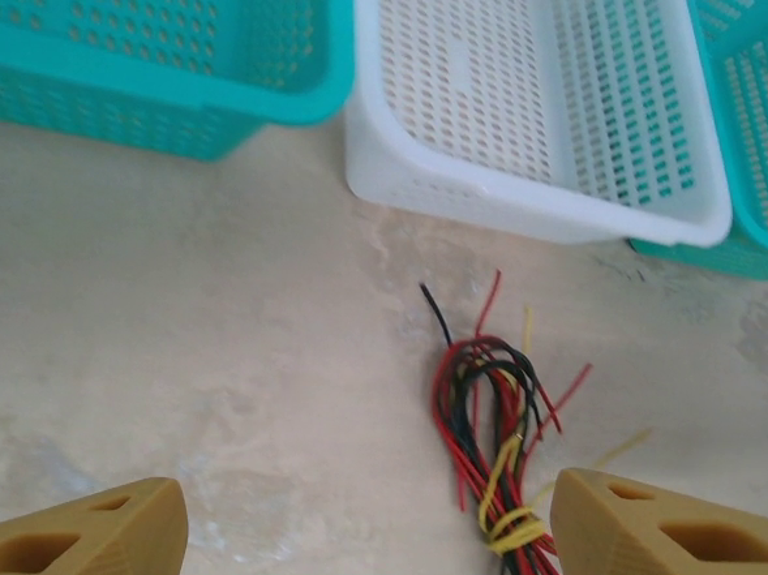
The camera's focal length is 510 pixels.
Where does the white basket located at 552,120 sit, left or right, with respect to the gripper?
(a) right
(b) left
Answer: (a) right
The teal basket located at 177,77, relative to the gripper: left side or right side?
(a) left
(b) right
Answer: (a) left
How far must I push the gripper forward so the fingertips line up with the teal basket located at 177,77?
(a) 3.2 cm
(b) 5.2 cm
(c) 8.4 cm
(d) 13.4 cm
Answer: (d) 13.4 cm
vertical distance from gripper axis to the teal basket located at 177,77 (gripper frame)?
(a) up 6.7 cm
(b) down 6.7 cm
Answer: (a) up 6.7 cm
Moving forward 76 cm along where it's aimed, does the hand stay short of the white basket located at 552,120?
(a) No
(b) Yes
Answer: (a) No
